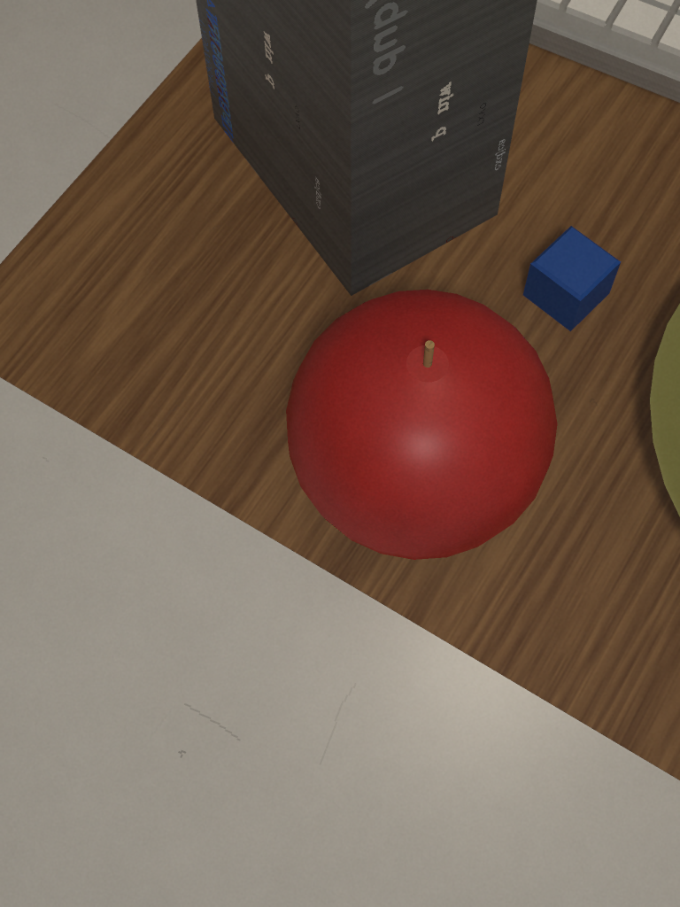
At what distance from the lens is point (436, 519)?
1.054 ft

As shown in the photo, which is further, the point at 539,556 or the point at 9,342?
the point at 9,342

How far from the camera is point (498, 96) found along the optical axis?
365 mm

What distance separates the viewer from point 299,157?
385mm

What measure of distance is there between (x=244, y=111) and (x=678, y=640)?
23.1 cm

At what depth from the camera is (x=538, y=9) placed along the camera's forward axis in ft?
1.49

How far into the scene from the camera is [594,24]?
44.9 centimetres

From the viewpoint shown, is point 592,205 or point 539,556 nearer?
point 539,556

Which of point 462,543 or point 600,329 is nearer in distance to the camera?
point 462,543

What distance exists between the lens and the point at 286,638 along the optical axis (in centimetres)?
36.2

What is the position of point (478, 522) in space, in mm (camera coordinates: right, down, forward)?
(39, 19, 326)

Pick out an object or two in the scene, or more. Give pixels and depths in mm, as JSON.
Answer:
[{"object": "cube", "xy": [570, 278], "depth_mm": 391}]

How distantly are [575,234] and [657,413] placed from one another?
7.1 centimetres

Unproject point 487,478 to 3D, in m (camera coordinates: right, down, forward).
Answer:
(0.040, 0.007, 0.318)

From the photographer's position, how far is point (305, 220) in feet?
1.36

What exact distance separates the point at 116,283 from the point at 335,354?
12.4 cm

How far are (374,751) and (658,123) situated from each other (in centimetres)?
26.1

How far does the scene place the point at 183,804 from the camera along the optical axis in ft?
1.12
